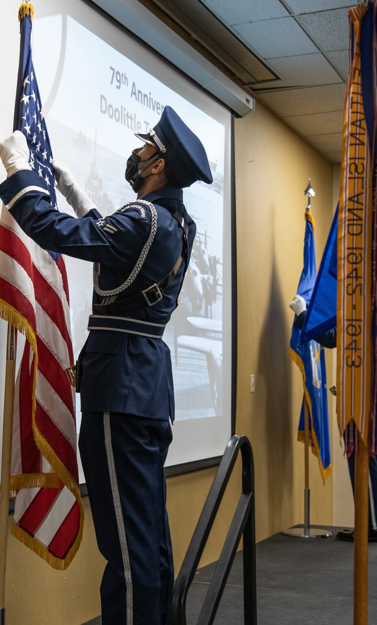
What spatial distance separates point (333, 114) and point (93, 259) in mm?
3672

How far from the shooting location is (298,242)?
561 cm

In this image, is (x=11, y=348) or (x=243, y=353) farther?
(x=243, y=353)

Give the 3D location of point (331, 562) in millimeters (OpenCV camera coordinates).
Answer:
(767, 1340, 4026)

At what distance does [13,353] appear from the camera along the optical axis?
81.8 inches

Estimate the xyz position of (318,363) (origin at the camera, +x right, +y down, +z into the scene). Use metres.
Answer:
(0.84, 0.33, 4.93)

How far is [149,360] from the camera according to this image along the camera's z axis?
81.8 inches

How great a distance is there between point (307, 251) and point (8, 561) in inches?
124

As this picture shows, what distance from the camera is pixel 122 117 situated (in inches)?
124

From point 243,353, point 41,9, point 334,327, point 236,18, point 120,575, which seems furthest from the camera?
point 243,353

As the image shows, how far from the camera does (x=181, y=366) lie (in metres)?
3.63

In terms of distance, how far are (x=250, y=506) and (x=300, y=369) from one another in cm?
329

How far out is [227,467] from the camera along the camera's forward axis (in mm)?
1440

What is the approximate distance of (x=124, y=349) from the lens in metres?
2.04

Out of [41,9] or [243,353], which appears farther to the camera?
[243,353]

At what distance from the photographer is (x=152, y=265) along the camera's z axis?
2059 millimetres

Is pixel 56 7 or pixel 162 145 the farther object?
pixel 56 7

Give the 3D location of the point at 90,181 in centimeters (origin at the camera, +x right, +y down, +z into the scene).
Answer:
(-38, -51, 294)

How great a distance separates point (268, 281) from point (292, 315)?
0.54 metres

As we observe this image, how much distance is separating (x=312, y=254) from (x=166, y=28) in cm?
206

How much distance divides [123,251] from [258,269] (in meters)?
2.87

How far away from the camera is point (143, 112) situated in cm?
332

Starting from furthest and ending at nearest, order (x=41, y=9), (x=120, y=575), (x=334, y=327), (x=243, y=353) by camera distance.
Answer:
(x=243, y=353), (x=41, y=9), (x=120, y=575), (x=334, y=327)
